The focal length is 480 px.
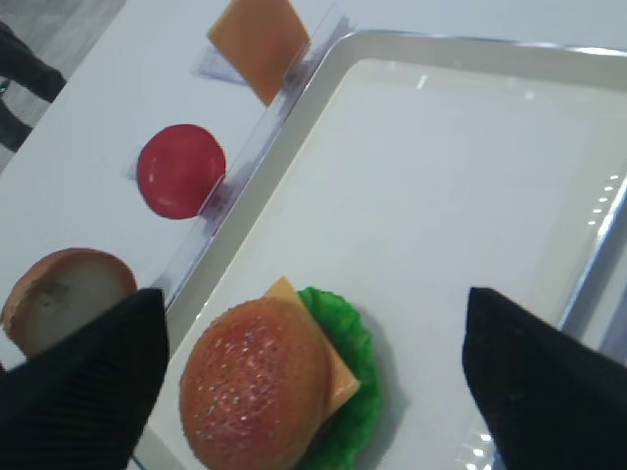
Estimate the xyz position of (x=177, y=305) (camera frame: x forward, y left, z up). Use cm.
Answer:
(37.6, 10.9, -6.7)

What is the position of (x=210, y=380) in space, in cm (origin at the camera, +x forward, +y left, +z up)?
(23.4, 5.2, -7.8)

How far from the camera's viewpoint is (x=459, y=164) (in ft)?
1.096

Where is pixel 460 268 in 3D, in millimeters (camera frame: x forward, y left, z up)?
(302, -91, -31)

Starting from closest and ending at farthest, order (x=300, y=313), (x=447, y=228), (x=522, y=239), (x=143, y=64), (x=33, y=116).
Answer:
(x=300, y=313)
(x=522, y=239)
(x=447, y=228)
(x=143, y=64)
(x=33, y=116)

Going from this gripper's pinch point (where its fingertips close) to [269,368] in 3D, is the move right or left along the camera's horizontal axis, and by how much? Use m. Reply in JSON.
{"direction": "left", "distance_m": 0.022}

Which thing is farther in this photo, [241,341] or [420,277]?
[420,277]

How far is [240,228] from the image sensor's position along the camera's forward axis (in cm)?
39.4

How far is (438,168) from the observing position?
0.341 metres

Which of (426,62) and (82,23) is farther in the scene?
(82,23)

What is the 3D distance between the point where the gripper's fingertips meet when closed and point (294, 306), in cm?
15.1

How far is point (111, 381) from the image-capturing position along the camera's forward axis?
9.3 cm

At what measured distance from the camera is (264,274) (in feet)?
1.226

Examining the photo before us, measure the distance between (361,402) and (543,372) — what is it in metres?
0.200

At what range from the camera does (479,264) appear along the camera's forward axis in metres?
0.297

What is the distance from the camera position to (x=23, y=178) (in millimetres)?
633

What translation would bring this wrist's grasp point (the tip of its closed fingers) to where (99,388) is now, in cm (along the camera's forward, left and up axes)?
(-3.5, 3.9, -0.6)

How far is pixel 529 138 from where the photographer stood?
1.042 ft

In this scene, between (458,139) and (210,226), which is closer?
(458,139)

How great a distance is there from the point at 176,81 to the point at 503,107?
0.376 m

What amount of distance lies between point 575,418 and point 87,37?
9.514 feet

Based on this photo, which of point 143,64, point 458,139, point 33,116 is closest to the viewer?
point 458,139

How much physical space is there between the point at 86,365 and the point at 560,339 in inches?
3.41

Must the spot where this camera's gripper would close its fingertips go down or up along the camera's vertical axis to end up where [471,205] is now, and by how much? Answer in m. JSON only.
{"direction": "up", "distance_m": 0.035}

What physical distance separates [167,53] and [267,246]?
34.4 cm

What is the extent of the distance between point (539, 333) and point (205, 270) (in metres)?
0.320

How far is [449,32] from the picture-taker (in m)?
0.391
